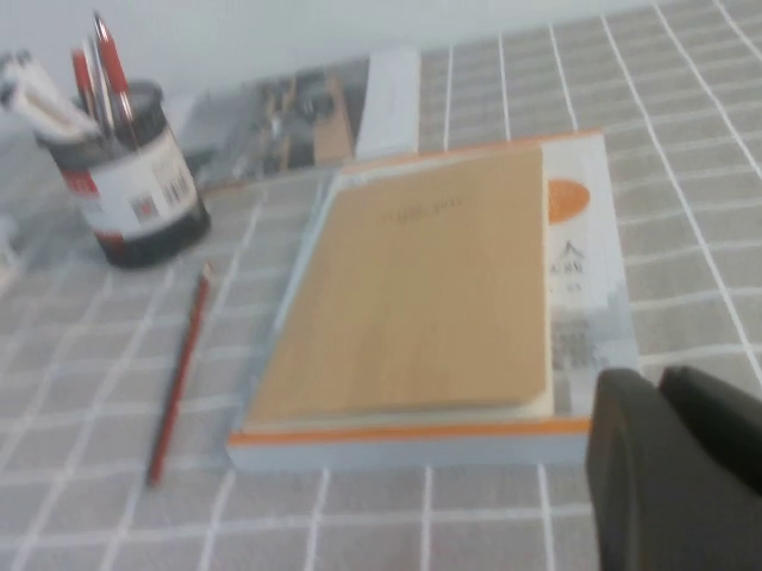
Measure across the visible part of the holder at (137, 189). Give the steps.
Physical size ≈ 7.9 cm
Edges: (80, 210), (180, 153)
Apparent size = sqrt((180 - 80)^2 + (210 - 153)^2) = 115 px
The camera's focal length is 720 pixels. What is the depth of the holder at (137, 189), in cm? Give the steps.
Distance = focal length * physical size / apparent size = 720 * 7.9 / 115 = 49.5 cm
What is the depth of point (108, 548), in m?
0.326
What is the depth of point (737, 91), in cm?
51.0
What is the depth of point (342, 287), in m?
0.395
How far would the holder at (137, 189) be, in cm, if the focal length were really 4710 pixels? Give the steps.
Distance = focal length * physical size / apparent size = 4710 * 7.9 / 115 = 323.6 cm
